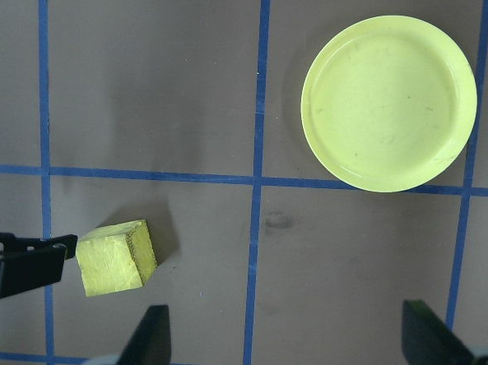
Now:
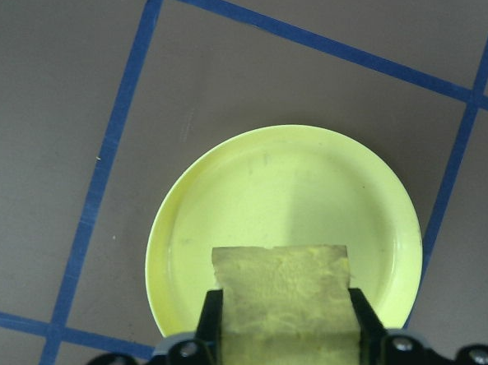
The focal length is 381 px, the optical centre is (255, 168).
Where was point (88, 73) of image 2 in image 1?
[241, 24]
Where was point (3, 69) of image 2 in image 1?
[195, 35]
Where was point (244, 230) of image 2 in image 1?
[353, 95]
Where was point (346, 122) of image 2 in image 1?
[403, 10]
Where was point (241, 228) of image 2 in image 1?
[351, 95]
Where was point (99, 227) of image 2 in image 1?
[267, 114]
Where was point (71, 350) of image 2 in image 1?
[268, 190]
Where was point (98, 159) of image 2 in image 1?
[257, 73]
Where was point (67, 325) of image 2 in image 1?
[262, 175]
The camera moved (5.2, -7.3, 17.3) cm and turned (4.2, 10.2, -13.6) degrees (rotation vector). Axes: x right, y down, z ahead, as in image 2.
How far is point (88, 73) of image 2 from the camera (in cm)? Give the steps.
Same point in image 1: (241, 24)
Lens distortion: small
Without the rotation = (241, 24) rotated by (-4.2, -10.2, 13.6) degrees = (205, 46)
Shift in x = 205 - 88 = 117 px
Pixels from centre = 205 - 255 = -50 px
Depth = (focal length * move right - pixels from centre * move ahead) / shift = (381 * 5.2 - (-50) * 17.3) / 117 = (1981.2 - (-865)) / 117 = 2846.2 / 117 = 24.3 cm
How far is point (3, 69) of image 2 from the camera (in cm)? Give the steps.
Same point in image 1: (195, 35)
Lens distortion: small
Without the rotation = (195, 35) rotated by (-4.2, -10.2, 13.6) degrees = (157, 43)
Shift in x = 157 - 3 = 154 px
Pixels from centre = 157 - 255 = -98 px
Depth = (focal length * move right - pixels from centre * move ahead) / shift = (381 * 5.2 - (-98) * 17.3) / 154 = (1981.2 - (-1695.4)) / 154 = 3676.6 / 154 = 23.9 cm
